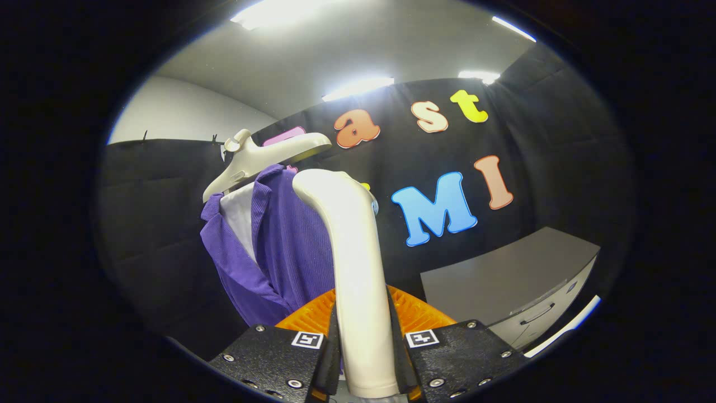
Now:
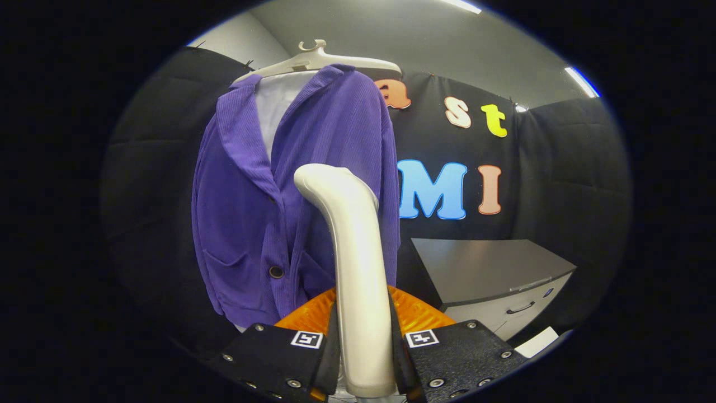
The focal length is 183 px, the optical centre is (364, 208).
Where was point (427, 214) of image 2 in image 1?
[438, 233]
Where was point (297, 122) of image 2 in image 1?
[266, 243]
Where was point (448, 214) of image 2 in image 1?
[459, 226]
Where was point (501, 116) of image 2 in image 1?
[474, 99]
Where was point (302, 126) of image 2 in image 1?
[271, 247]
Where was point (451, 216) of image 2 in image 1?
[463, 227]
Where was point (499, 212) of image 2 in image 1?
[512, 201]
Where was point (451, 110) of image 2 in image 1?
[422, 118]
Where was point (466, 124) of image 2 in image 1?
[443, 125]
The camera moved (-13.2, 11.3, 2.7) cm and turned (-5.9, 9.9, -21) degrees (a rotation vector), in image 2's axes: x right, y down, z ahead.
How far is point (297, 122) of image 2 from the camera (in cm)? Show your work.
Match in image 1: (266, 243)
Lens distortion: too large to triangulate
Depth ≈ 22.7 cm
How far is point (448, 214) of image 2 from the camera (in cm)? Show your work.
Match in image 1: (459, 226)
Lens distortion: too large to triangulate
Depth ≈ 82.2 cm
